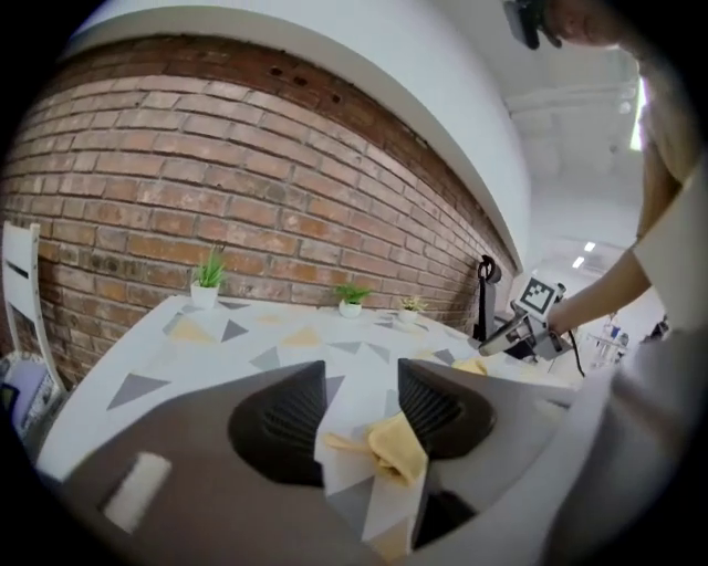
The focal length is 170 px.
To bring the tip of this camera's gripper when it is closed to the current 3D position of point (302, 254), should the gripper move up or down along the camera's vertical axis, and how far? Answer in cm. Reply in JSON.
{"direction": "up", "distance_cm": 12.1}

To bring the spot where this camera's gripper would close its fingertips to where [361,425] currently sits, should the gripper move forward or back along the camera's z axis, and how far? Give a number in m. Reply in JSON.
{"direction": "forward", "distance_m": 0.027}

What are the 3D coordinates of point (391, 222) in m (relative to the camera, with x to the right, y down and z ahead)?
(0.114, -0.197, 0.538)

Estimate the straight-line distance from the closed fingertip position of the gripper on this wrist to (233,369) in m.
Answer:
0.17

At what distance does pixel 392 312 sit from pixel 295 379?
566mm

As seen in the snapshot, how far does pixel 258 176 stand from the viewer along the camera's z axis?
315mm

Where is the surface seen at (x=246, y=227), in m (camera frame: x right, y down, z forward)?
(-0.254, -0.124, 0.330)

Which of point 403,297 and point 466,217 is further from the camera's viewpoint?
point 466,217

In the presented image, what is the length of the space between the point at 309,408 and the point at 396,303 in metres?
0.59

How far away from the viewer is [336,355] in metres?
0.26

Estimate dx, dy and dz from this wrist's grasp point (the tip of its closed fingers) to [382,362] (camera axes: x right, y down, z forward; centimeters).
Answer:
(3.5, 8.7, 15.8)

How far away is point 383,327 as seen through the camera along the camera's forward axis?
436 millimetres

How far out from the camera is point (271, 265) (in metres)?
0.38

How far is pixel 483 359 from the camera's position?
0.33 meters

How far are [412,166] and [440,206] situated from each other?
23.3 cm

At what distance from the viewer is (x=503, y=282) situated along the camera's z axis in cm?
157.8

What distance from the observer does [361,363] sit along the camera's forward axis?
0.25 m

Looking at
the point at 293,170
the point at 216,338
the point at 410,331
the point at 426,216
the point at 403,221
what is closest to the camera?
the point at 216,338

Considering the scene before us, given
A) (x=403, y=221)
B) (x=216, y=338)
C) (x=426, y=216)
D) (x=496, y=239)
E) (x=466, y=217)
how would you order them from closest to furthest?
(x=216, y=338)
(x=403, y=221)
(x=426, y=216)
(x=466, y=217)
(x=496, y=239)

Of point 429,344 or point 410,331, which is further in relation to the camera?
point 410,331

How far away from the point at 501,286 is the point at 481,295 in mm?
1230

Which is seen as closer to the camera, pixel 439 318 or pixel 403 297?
pixel 403 297

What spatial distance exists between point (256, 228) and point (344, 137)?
13.99 inches

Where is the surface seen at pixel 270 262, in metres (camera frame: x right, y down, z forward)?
(-0.211, -0.045, 0.377)

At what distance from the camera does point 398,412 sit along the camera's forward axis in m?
0.16

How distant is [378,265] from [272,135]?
19.02 inches

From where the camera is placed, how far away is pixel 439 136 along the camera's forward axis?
0.44 m
